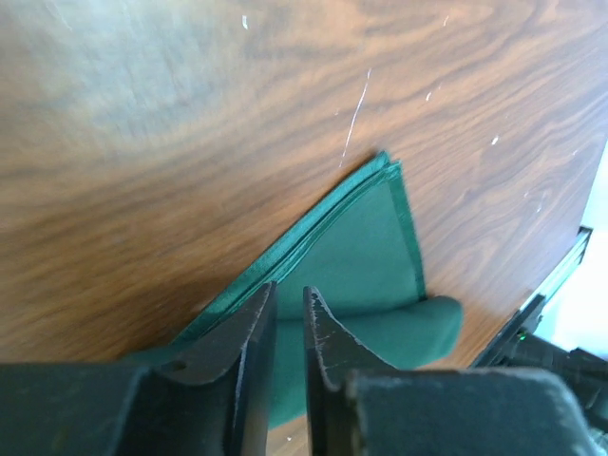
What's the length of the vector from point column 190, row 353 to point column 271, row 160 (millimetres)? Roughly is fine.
Roughly 90 mm in a straight line.
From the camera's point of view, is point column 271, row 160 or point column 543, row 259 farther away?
Probably point column 543, row 259.
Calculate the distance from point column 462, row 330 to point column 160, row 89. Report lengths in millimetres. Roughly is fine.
It's about 363 mm.
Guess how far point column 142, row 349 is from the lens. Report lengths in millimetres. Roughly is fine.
139 mm.
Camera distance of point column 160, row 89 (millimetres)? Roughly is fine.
The depth is 112 mm.
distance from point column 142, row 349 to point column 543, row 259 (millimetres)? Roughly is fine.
I'd say 539 mm.
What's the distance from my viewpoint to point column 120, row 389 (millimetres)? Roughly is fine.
That's 32 mm.
